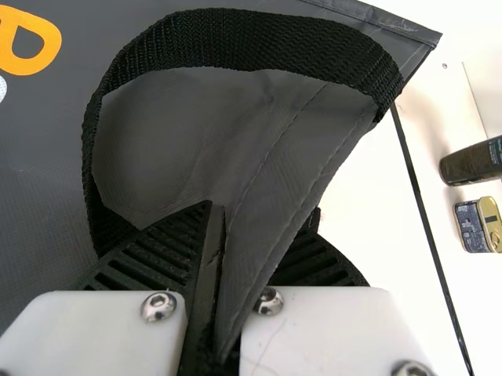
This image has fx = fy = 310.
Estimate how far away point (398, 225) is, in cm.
49.6
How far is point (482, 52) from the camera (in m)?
0.692
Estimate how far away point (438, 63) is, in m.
0.676
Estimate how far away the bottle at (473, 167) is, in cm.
55.1
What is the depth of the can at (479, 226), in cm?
54.4
